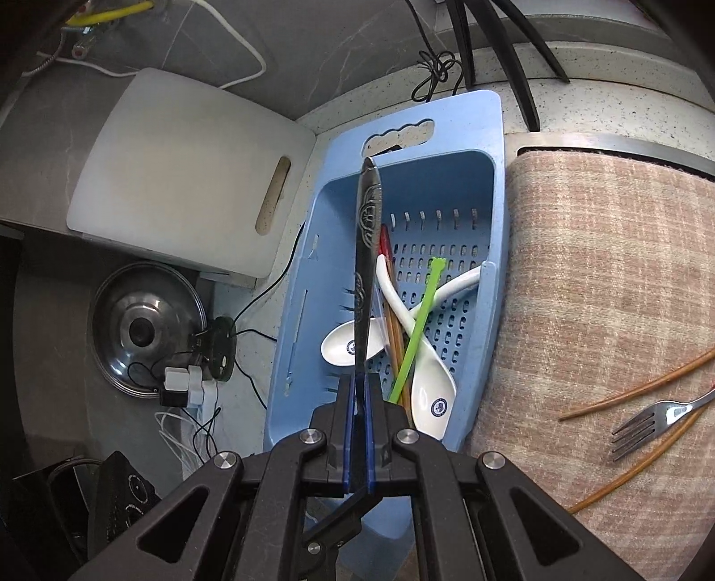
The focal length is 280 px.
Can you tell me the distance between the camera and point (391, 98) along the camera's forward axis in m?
0.29

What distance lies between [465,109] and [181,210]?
14.23 inches

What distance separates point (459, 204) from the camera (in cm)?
20.8

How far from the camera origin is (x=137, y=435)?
0.47m

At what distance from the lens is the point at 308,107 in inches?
13.97

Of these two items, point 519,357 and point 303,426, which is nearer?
point 519,357

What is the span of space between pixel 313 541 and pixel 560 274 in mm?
208

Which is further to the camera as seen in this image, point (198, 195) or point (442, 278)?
point (198, 195)

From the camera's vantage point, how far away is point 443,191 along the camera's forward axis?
0.20 meters

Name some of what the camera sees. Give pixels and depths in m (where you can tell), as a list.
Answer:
- pot lid (143, 330): 0.440 m
- white cutting board (187, 174): 0.300 m
- metal fork (648, 425)
- green stick (421, 313): 0.206 m
- woven beige mat (603, 268)
- blue perforated basket (304, 313): 0.251 m

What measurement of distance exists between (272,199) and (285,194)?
0.02 metres

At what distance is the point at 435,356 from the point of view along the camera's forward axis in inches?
7.98

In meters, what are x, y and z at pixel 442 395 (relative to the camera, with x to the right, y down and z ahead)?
(0.062, 0.063, 0.194)

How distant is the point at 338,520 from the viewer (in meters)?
0.11

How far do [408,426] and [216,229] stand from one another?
15.00 inches

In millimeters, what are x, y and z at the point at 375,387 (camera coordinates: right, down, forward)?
(6, 30, 105)

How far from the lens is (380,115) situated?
1.060 feet

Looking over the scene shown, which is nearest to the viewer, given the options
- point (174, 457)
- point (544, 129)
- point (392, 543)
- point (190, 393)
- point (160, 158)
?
point (392, 543)
